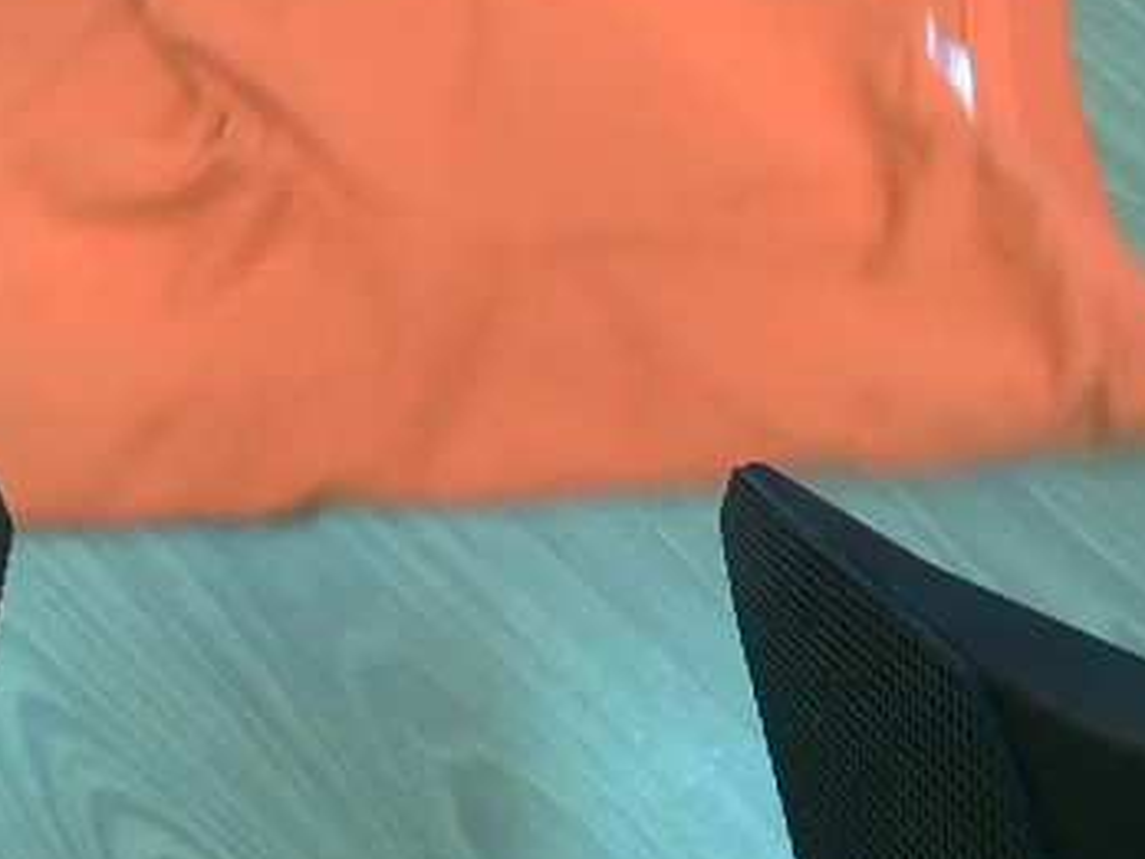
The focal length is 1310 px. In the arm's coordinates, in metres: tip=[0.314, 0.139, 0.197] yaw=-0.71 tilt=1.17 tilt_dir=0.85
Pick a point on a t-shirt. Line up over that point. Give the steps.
T-shirt: pixel (333, 93)
Going straight down, the gripper lands at: (384, 621)
Error right in the picture ≈ -0.011 m
Error up in the picture ≈ 0.141 m
Picture right, in the arm's axes = (cos(yaw), sin(yaw)) = (cos(-0.71), sin(-0.71)) = (0.758, -0.652)
Picture up, in the arm's axes = (-sin(yaw), cos(yaw)) = (0.652, 0.758)
Move = error right × picture right + error up × picture up = -0.011 × (0.758, -0.652) + 0.141 × (0.652, 0.758) = (0.084, 0.114) m
Goal = tip + move = (0.314, 0.139) + (0.084, 0.114) = (0.398, 0.253) m
Length of the move = √(0.084² + 0.114²) = 0.142 m
Already lined up (within 0.02 m)? 0.142 ≥ 0.02, so no
